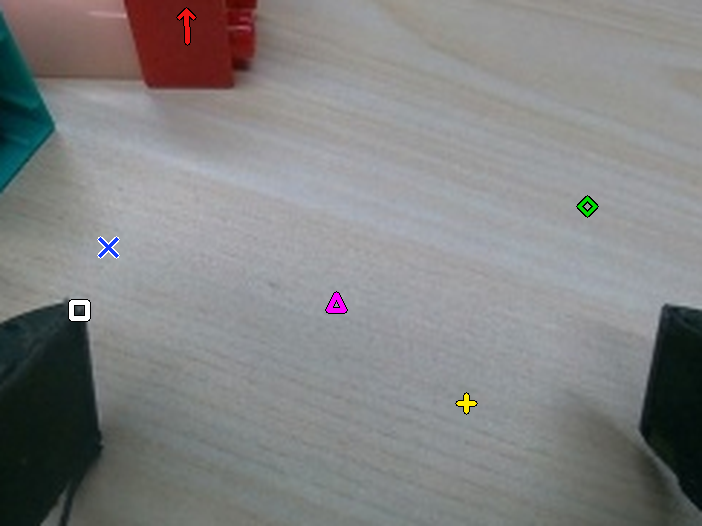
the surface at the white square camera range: 7.7 cm
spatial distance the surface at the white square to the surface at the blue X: 4.0 cm
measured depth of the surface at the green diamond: 12.8 cm
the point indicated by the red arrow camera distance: 12.0 cm
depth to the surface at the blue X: 11.5 cm
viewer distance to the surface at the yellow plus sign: 10.5 cm
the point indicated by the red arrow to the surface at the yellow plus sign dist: 8.9 cm
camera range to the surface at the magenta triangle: 11.3 cm
